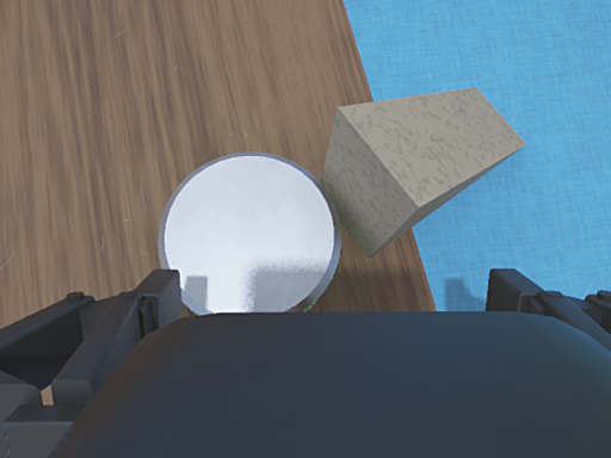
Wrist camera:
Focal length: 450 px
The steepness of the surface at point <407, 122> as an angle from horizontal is 38 deg.
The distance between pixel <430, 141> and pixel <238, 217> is 0.091 m.
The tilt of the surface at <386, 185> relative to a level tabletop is 90 deg.
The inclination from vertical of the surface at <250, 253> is 90 deg.
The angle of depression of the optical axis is 75 deg.
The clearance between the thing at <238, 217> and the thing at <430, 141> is 0.004 m.
